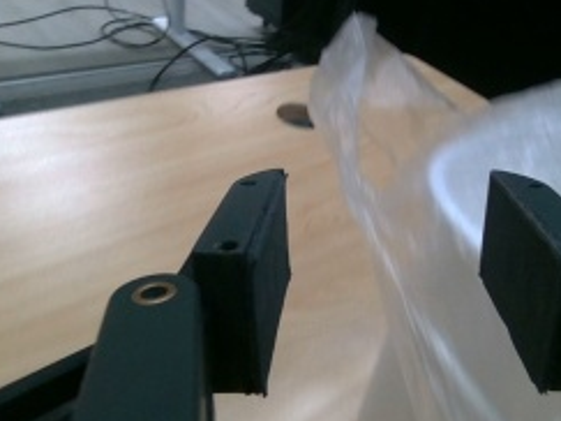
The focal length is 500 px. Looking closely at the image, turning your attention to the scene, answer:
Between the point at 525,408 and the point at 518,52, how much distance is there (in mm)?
1172

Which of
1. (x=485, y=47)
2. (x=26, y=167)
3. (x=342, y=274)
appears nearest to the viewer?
(x=342, y=274)

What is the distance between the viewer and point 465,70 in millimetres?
1270

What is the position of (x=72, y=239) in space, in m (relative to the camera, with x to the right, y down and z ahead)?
(-0.124, 0.018, 0.327)

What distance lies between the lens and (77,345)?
0.886 feet

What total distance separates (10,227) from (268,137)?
0.683 ft

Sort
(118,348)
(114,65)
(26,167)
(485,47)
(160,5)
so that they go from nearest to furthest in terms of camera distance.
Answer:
(118,348) → (26,167) → (485,47) → (114,65) → (160,5)

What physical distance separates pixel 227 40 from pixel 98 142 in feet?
5.765

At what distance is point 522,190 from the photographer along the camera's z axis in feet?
0.303

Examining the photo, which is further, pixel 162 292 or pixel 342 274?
pixel 342 274

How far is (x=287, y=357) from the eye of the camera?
0.907ft

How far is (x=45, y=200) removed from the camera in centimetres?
35.2

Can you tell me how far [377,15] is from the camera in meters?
1.506

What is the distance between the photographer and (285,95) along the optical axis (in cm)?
51.7

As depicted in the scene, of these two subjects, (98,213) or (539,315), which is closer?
(539,315)

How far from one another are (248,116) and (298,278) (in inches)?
7.95

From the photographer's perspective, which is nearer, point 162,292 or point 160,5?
point 162,292

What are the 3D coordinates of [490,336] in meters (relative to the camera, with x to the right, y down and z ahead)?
(0.063, 0.038, 0.142)

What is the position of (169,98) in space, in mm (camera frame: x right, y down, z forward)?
(-98, -101, 478)

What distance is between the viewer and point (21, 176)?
36.7 centimetres

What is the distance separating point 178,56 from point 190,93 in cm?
143.1

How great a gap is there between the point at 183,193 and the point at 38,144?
0.114m

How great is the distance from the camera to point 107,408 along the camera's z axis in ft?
0.186
